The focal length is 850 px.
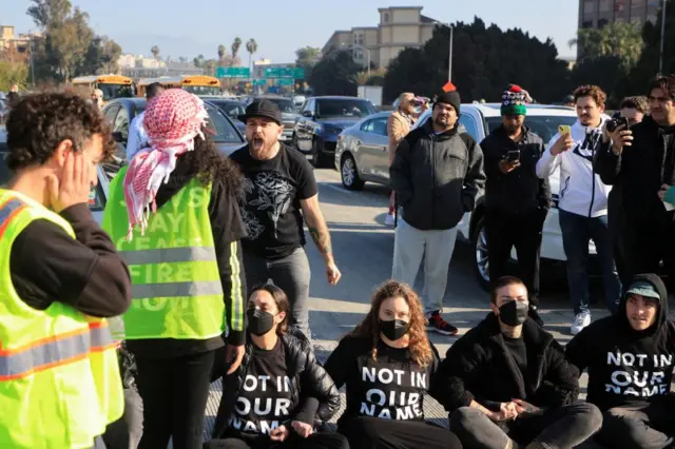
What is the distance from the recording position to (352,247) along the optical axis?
1032 cm

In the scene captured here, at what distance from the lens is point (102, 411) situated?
243 cm

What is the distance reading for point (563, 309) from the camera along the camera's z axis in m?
7.54

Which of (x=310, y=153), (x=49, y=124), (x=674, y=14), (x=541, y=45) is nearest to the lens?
(x=49, y=124)

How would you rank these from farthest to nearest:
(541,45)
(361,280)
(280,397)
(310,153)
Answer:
(541,45)
(310,153)
(361,280)
(280,397)

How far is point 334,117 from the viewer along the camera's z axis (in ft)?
66.4

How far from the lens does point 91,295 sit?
228cm

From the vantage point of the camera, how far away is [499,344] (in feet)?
15.1

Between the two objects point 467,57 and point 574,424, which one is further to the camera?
point 467,57

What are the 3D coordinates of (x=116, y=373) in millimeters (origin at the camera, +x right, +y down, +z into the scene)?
(-651, 440, 2508)

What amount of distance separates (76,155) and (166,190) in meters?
0.89

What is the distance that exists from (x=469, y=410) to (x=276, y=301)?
3.79 ft

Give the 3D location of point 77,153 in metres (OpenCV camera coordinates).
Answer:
(-0.72, -0.20, 2.36)

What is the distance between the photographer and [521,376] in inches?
182

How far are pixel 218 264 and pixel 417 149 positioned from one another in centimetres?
349

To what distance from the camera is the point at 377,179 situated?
1424 cm

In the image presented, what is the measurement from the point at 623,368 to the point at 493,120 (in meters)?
4.29

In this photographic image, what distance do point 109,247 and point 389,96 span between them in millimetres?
64950

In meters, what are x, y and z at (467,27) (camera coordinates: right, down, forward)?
(9.56, -14.44, 62.50)

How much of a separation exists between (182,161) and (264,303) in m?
1.21

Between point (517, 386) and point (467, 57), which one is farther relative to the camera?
point (467, 57)

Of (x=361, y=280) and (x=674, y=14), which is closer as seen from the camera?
(x=361, y=280)

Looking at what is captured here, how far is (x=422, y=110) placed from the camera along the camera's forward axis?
12133 millimetres
